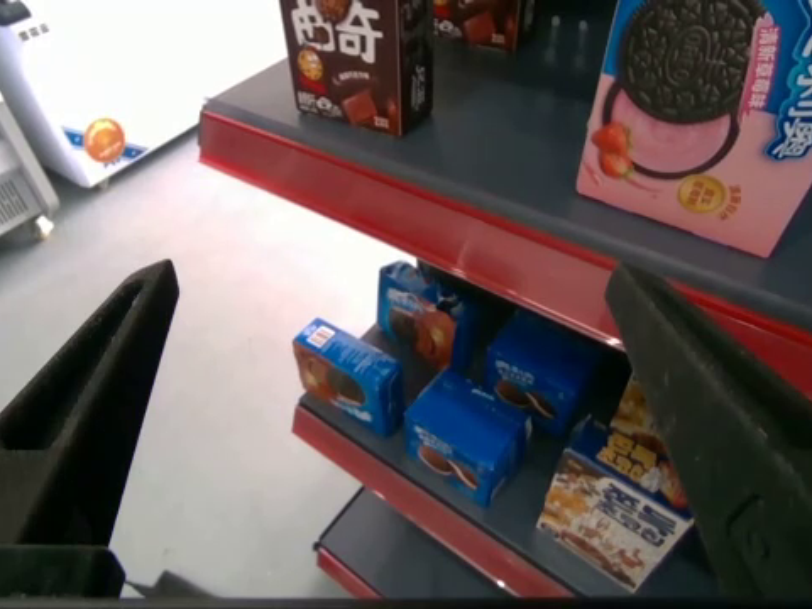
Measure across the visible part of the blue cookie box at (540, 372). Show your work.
Physical size ≈ 11.4 cm
Edges: (489, 347), (585, 394)
Size in the image = √((585 − 489)² + (394 − 347)²) = 107 px
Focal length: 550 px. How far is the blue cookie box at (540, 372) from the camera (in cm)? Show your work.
Distance from the camera = focal length × physical size / size in the image = 550 × 11.4 / 107 = 58.6 cm
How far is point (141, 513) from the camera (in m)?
1.161
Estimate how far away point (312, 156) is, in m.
0.374
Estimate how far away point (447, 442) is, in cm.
57.4
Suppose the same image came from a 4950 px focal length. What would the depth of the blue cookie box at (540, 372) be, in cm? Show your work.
Distance from the camera = focal length × physical size / size in the image = 4950 × 11.4 / 107 = 527.4 cm
